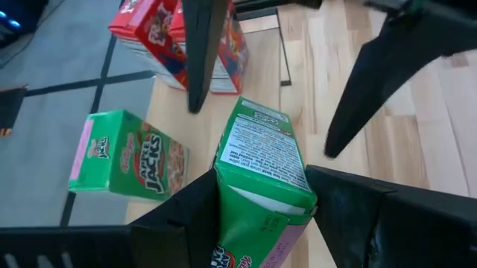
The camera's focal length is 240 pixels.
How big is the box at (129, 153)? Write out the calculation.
Physical span ≈ 12.3 cm
Edges: (77, 148), (187, 160)
Apparent span = √((187 - 77)² + (160 - 148)²) = 111 px
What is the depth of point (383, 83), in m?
0.115
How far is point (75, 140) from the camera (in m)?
1.839
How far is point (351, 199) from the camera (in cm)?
6.9
